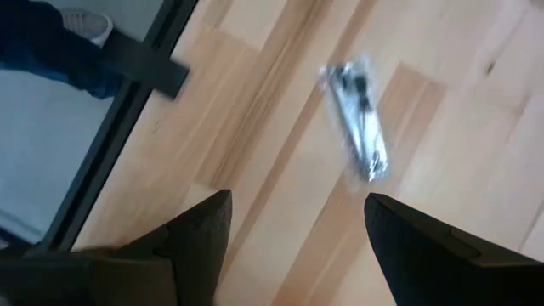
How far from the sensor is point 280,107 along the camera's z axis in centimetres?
18.7

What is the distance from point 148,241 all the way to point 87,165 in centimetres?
15.9

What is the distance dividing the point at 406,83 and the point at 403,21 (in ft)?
0.138

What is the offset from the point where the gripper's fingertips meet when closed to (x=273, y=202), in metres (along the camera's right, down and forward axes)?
(-0.010, 0.015, 0.080)

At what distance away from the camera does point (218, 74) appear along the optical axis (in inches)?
7.38

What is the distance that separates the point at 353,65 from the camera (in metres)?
0.186

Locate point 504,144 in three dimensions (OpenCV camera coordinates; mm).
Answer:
(159, -7, 187)

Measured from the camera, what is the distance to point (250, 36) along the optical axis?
0.613ft

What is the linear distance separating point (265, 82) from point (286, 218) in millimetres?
94

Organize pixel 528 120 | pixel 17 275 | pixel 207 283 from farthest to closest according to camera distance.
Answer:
pixel 528 120 → pixel 207 283 → pixel 17 275

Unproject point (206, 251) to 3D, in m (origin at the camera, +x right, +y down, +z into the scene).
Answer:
(-0.018, 0.027, 0.077)

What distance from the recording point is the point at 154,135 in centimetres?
18.9

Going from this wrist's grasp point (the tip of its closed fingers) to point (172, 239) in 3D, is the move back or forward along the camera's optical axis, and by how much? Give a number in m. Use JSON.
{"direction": "back", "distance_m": 0.044}

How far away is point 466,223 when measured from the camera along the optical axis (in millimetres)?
188

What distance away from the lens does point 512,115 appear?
0.611ft

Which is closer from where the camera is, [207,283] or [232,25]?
[207,283]

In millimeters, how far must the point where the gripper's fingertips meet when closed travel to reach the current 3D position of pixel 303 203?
82

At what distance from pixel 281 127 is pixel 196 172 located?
0.066 meters

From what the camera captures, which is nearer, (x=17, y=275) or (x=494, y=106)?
(x=17, y=275)

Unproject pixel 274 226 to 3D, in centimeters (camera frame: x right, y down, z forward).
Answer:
(0.1, 5.0, 18.9)

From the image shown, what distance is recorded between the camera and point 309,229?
0.189 meters

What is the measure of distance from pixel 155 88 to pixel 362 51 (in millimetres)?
140

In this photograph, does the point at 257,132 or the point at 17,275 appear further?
the point at 257,132

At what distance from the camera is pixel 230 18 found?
18.7cm

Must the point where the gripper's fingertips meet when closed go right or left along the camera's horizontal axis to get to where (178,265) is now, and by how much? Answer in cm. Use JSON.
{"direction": "left", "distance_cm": 3.1}

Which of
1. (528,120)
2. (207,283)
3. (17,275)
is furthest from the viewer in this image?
(528,120)

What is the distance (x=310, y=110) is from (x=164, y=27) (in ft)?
0.375
